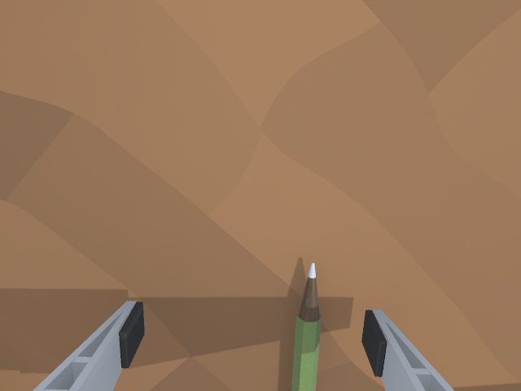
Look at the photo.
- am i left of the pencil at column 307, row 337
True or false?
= true
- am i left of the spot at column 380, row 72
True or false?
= true
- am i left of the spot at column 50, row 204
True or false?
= false
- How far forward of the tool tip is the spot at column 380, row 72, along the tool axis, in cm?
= 0.7
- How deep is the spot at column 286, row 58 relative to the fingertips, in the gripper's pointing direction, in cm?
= 0.7
